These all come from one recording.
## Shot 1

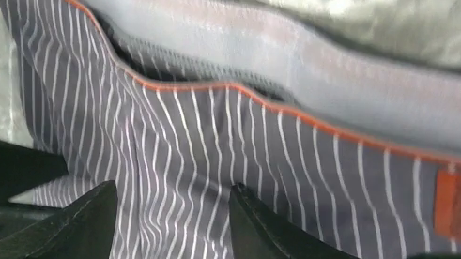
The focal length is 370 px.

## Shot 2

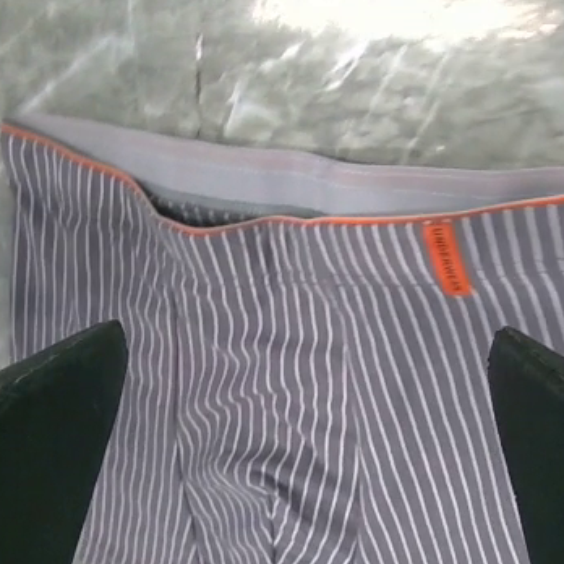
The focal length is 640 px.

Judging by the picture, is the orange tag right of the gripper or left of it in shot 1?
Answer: Right
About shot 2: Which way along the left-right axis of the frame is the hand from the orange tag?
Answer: Left
